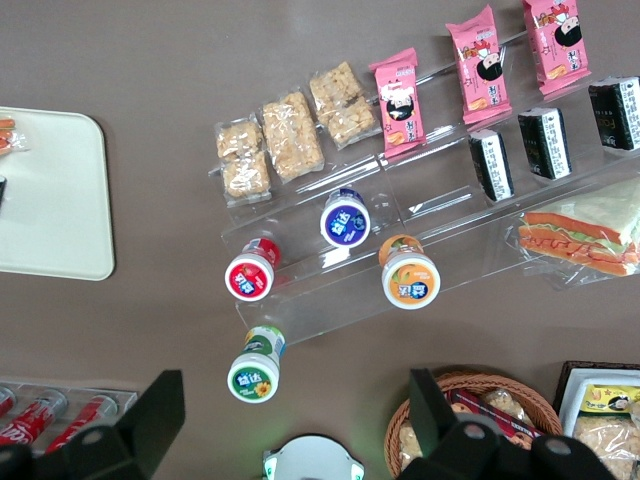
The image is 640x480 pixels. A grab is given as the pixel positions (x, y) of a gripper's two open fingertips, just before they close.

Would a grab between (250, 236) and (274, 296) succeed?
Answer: Yes

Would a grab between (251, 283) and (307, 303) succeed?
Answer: No

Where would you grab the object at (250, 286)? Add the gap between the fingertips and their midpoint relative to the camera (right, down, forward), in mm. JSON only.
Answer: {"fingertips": [[227, 254], [281, 285]], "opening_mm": 76, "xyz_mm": [-86, 36, 477]}

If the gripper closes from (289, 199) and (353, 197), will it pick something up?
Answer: No

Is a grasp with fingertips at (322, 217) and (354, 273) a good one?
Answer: No

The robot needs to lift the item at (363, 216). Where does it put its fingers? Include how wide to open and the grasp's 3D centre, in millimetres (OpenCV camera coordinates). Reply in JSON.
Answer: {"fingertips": [[313, 216], [377, 217]], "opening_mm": 74, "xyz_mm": [24, -27, 450]}

